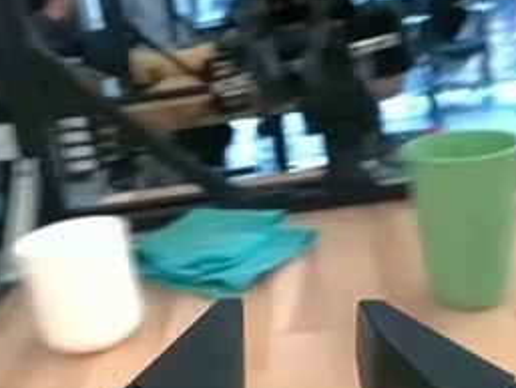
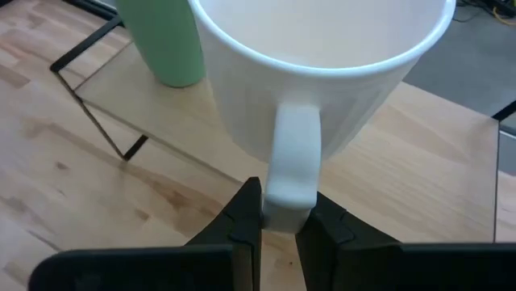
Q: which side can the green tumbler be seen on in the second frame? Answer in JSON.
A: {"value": "left"}
